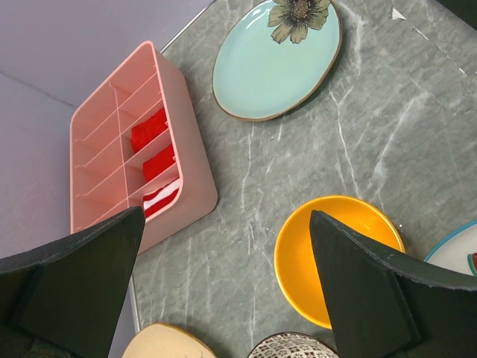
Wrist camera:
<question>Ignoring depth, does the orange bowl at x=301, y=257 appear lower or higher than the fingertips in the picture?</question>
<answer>lower</answer>
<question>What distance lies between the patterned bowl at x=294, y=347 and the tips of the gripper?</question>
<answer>16.3 cm</answer>
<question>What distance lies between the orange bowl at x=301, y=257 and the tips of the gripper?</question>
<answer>16.2 cm</answer>
